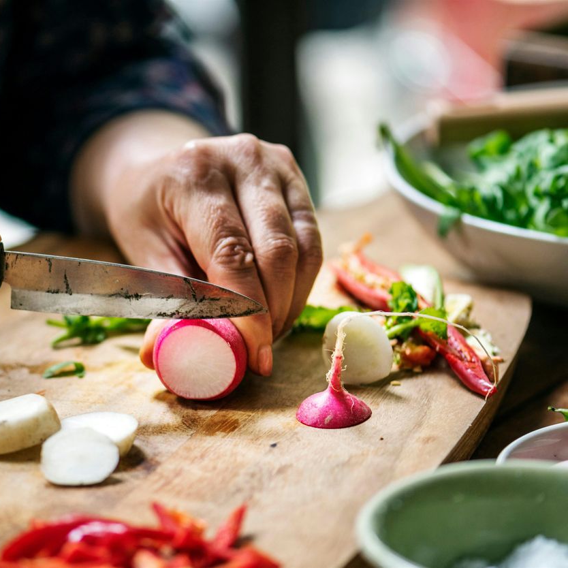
The radish at <334, 396> is approximately 2.7 cm in width.
The estimated width of the green leafy vegetable at <94, 327> is 1.2 cm.
The true width of the red chili pepper at <445, 349> is 1.4 cm.
